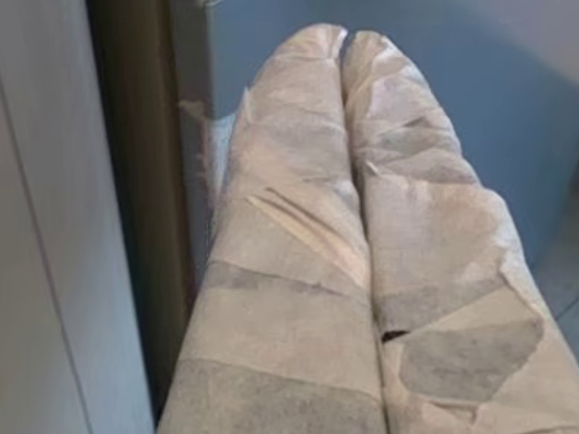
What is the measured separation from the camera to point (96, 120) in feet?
2.280

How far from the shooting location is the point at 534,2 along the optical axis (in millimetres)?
894

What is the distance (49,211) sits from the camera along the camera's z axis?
2.353 feet

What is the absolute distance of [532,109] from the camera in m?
1.055

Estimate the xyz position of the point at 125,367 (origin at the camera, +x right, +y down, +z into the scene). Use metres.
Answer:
(-0.162, 0.144, 0.952)

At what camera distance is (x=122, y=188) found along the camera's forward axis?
2.646 ft

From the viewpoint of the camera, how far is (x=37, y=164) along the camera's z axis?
0.678m

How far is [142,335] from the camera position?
993 mm

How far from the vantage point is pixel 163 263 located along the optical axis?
852mm

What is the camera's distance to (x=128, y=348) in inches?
36.90
